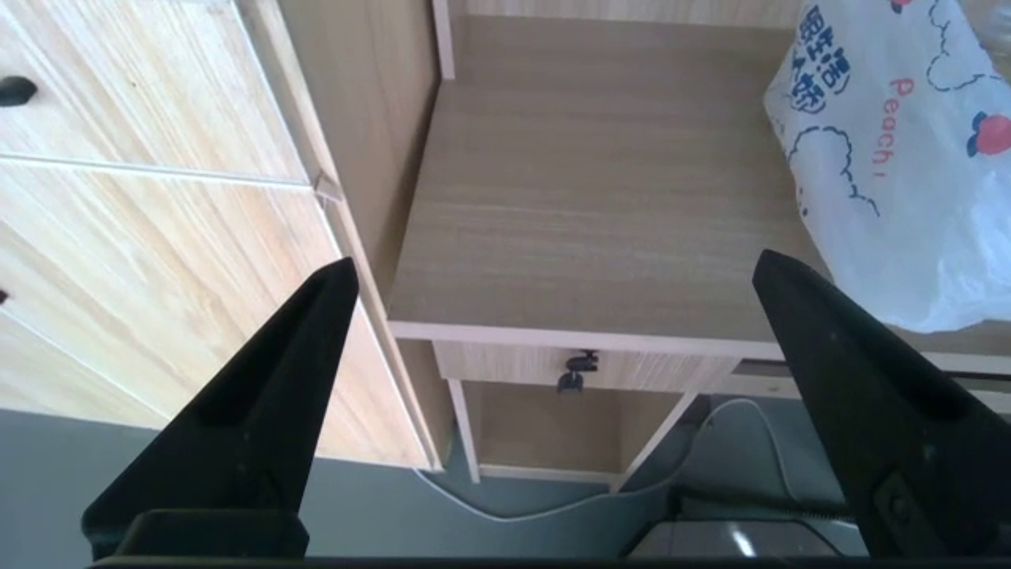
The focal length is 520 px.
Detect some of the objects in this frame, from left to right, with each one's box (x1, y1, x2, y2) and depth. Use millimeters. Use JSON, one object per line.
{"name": "light wooden cabinet", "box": [0, 0, 452, 469], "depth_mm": 368}
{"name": "light wooden cabinet", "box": [390, 0, 1011, 488], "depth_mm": 519}
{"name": "white plastic bag", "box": [765, 0, 1011, 332], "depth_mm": 382}

